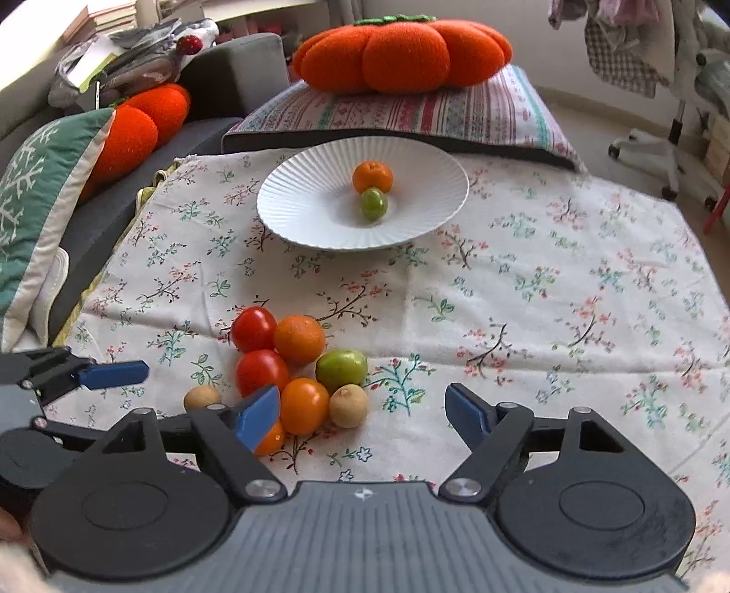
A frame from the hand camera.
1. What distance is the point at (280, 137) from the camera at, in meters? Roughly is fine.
roughly 0.46 m
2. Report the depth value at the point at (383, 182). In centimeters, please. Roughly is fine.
roughly 34 cm
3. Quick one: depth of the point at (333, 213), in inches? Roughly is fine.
roughly 14 in
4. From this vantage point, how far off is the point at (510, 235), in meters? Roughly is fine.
roughly 0.31 m
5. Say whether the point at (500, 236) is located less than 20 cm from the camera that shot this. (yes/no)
no
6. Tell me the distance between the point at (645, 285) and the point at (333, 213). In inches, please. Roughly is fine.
roughly 13 in
